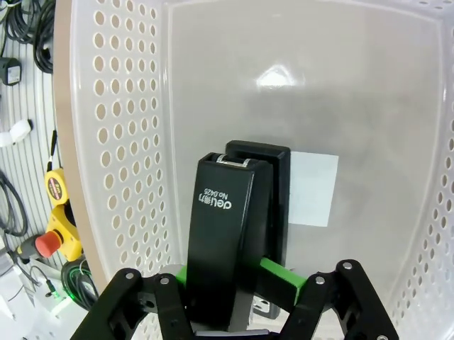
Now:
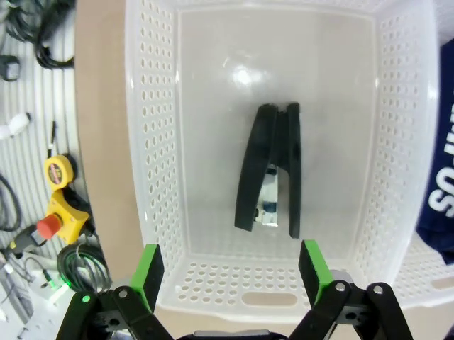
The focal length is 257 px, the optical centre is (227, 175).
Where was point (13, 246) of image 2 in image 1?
[19, 252]
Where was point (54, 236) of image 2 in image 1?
[59, 248]
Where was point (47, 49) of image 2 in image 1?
[47, 51]
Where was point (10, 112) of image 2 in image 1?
[12, 117]
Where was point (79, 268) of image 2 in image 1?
[83, 283]
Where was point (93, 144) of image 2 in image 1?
[76, 172]
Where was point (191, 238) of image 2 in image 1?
hidden
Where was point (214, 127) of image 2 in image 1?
hidden
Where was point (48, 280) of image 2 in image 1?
[52, 290]
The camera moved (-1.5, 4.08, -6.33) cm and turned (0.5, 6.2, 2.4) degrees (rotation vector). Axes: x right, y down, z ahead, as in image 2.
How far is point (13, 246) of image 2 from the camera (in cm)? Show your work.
Match in image 1: (19, 252)
Lens distortion: too large to triangulate
Depth ≈ 49.5 cm
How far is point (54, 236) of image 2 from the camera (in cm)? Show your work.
Match in image 1: (59, 248)
Lens distortion: too large to triangulate
Depth ≈ 48.8 cm
